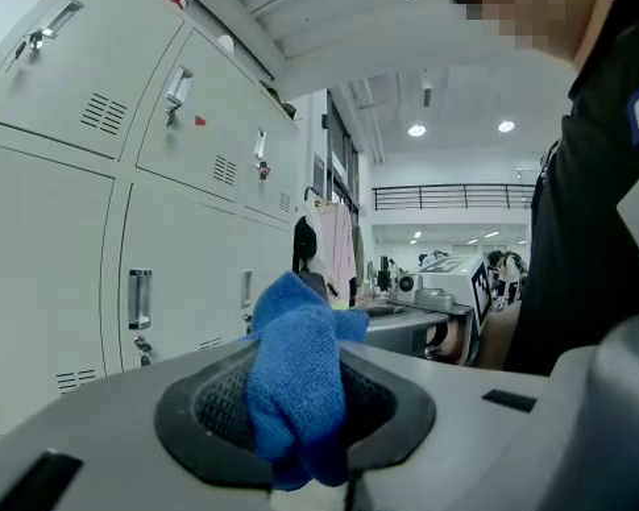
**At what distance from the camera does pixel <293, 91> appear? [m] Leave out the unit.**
1.327

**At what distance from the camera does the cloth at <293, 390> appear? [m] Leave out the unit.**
0.077

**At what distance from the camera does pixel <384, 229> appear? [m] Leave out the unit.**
5.928

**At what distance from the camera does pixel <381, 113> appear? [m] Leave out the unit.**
4.113

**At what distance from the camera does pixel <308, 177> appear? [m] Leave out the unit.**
1.984

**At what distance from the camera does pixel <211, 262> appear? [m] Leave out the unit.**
0.426

